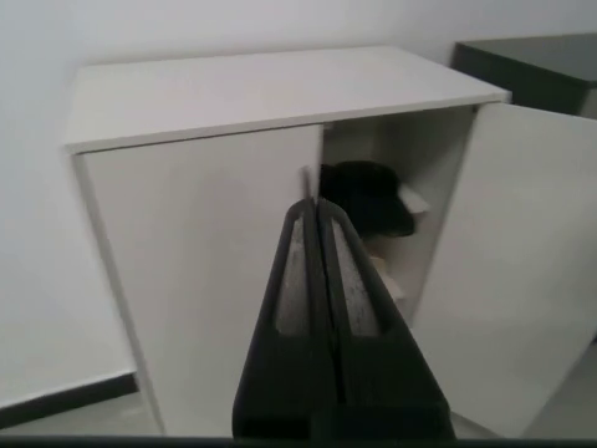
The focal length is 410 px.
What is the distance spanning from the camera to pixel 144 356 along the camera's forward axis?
0.453 metres

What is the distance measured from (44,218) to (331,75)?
448mm

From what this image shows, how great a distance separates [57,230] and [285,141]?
417 mm

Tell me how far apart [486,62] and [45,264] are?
725 millimetres

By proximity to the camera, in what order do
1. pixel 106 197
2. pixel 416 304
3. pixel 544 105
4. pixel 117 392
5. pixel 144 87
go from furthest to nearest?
pixel 117 392 > pixel 416 304 > pixel 544 105 > pixel 144 87 > pixel 106 197

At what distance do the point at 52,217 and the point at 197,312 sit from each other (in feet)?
0.972

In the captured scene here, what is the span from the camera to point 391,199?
57.5 cm

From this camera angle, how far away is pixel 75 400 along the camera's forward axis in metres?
0.787

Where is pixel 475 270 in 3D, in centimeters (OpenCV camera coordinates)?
(23.8, 6.3, 56.1)

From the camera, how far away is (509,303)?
0.563m

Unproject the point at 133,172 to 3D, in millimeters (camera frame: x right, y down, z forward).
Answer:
(-135, -42, 332)

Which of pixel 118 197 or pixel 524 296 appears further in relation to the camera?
pixel 524 296

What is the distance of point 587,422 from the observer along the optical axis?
36.03 inches

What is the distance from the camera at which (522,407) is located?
65.5cm

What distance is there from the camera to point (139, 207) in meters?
0.351

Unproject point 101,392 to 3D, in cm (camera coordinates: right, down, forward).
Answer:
(-39.6, 33.9, 80.2)

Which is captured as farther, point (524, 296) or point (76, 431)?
point (76, 431)

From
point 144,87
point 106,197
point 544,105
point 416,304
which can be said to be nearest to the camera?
point 106,197

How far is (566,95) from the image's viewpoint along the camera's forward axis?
1.675 ft

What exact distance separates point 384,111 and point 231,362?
36.0cm

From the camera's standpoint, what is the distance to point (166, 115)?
0.352 metres

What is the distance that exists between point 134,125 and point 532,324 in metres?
0.551

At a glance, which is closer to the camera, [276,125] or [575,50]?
[276,125]
